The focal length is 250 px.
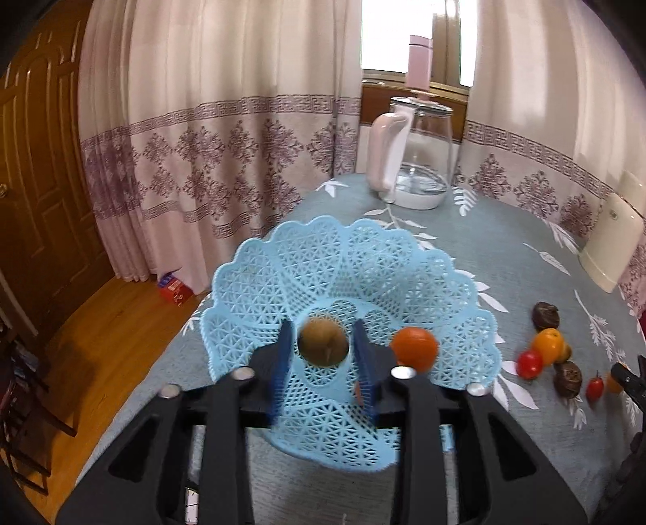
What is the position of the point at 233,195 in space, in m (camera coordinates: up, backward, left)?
(0.221, -0.740, 0.280)

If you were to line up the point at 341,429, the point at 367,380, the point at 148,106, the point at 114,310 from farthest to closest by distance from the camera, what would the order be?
the point at 114,310, the point at 148,106, the point at 341,429, the point at 367,380

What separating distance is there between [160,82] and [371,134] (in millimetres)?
908

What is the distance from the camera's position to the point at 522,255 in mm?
305

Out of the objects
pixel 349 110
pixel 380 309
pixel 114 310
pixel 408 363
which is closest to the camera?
pixel 408 363

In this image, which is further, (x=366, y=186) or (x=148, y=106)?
(x=148, y=106)

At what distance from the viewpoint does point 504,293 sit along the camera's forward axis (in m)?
0.24

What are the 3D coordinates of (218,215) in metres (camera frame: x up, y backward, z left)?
(0.160, -0.743, 0.329)

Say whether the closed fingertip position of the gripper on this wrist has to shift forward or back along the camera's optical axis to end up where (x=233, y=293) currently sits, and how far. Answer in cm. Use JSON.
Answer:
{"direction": "forward", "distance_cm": 4.6}

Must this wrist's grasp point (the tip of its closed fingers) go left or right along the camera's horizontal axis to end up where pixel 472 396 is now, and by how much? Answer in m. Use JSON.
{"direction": "right", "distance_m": 0.048}

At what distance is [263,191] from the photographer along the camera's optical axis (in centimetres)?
70.5

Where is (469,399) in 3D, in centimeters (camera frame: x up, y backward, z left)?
(-4.2, -5.8, -4.6)

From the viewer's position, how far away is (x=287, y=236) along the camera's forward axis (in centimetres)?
22.4

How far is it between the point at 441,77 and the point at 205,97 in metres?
0.68

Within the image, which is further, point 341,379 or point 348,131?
point 348,131

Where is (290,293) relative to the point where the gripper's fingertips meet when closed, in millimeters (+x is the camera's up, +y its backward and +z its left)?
(9, -90, 27)

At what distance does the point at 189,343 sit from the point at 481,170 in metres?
0.64

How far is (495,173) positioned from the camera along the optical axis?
1.561ft

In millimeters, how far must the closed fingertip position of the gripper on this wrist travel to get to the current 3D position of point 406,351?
72

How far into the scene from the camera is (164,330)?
3.266 feet

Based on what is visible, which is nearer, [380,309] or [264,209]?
[380,309]

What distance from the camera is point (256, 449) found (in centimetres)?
12.5

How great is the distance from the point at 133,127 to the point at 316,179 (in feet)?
2.73

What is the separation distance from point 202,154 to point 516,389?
84.6 cm

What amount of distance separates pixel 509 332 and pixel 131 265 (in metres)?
1.61

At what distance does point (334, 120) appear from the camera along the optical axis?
541 mm

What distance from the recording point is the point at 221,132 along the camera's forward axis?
1.988ft
